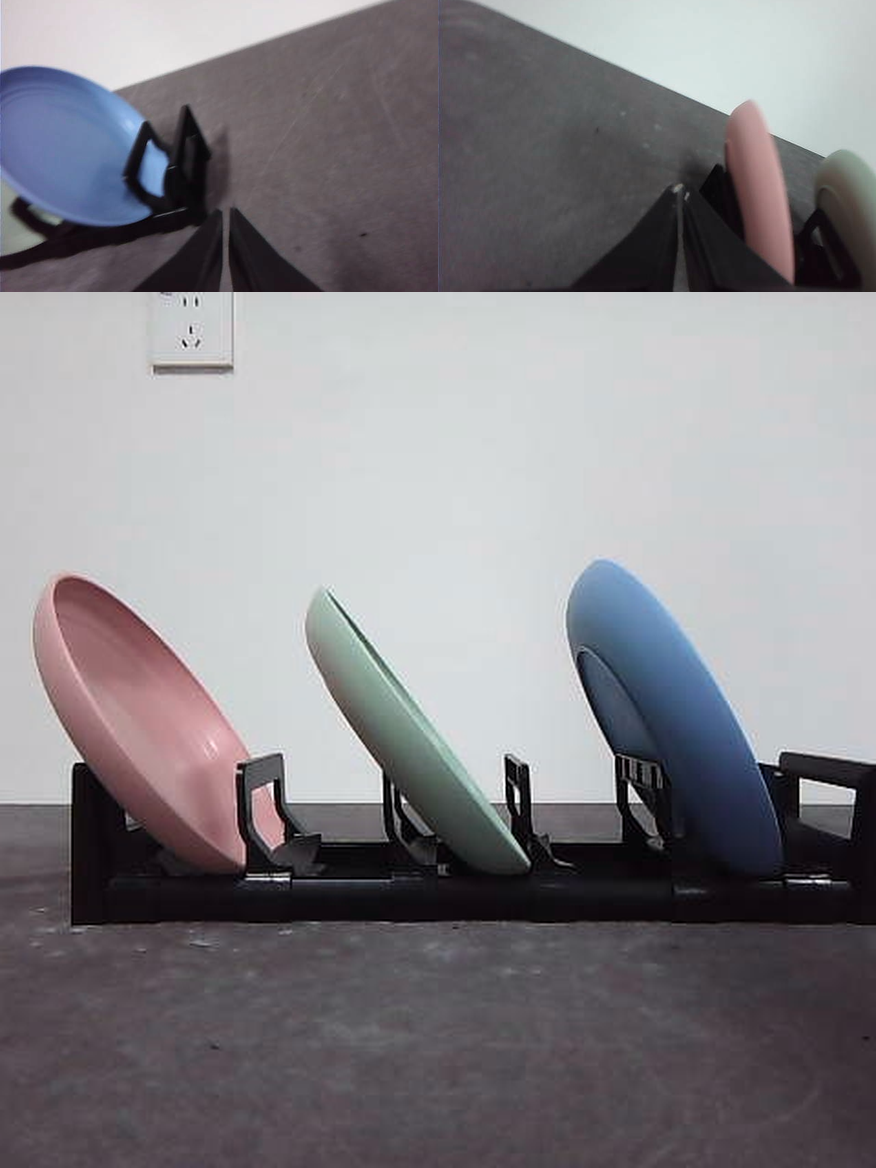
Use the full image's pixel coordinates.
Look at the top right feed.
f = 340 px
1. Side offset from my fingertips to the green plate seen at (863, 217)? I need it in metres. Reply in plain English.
The left/right displacement of the green plate seen at (863, 217) relative to the tool tip is 0.175 metres right.
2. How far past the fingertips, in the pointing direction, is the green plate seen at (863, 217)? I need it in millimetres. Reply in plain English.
The green plate seen at (863, 217) lies ahead of the gripper tips, along the gripper axis, by 165 millimetres.
